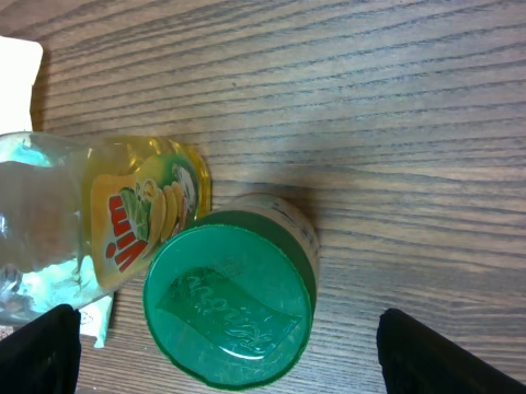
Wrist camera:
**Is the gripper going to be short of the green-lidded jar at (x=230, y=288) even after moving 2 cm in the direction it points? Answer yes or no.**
Yes

